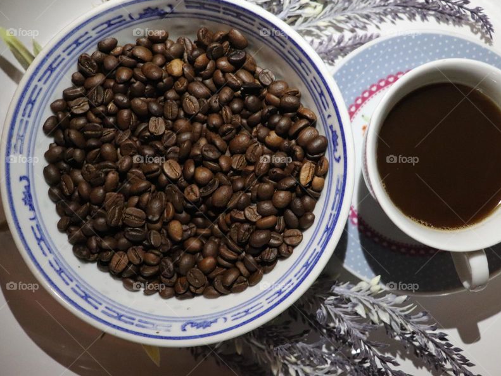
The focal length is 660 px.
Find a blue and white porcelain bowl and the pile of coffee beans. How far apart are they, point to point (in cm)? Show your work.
Blue and white porcelain bowl: at (96, 283), depth ~ 33.3 cm
Pile of coffee beans: at (182, 165), depth ~ 33.3 cm
Gap in the image plane ~ 7.4 cm
Depth gap = 33.3 - 33.3 = 0.0 cm
Straight-line distance = sqrt(gap in the image plane**2 + depth gap**2) = sqrt(7.4**2 + 0.0**2) = 7.4 cm
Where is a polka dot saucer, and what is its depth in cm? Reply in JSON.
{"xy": [368, 215], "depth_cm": 35.3}
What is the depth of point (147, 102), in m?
0.337
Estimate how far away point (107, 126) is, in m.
0.337
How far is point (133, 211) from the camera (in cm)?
32.6
